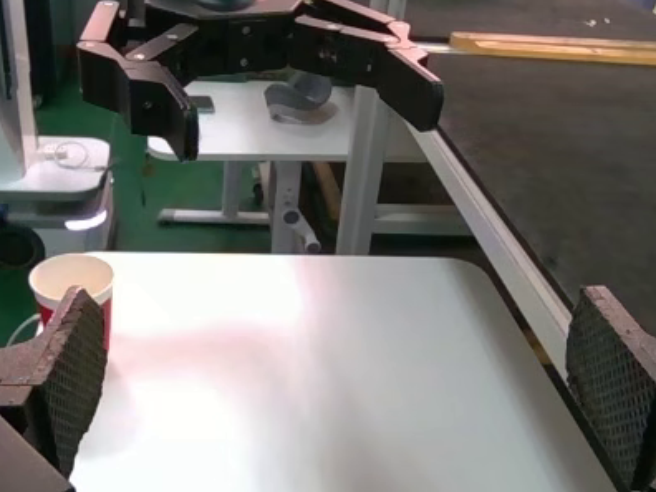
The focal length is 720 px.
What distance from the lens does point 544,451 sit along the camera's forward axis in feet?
2.416

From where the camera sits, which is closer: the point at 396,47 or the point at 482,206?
the point at 396,47

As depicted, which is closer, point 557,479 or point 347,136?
point 557,479

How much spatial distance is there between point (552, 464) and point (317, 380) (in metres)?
0.256

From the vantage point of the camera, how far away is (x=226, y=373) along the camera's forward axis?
2.601 ft

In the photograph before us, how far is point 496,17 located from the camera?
4.628 feet

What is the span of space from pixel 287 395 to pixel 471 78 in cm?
53.9

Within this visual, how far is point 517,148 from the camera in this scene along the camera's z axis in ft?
2.723

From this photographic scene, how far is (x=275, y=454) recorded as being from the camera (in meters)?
0.697

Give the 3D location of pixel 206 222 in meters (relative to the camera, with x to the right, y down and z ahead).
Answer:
(-0.459, -0.086, 2.691)

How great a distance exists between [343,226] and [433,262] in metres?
0.315

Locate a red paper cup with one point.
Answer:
(67,277)

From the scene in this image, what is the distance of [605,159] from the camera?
0.816 m

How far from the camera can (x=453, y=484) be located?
0.690 meters

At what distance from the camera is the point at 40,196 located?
217.9cm

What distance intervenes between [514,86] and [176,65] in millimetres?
801

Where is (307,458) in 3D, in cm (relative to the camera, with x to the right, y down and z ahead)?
(-2.1, 20.7, 69.9)

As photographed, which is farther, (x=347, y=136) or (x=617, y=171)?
(x=347, y=136)
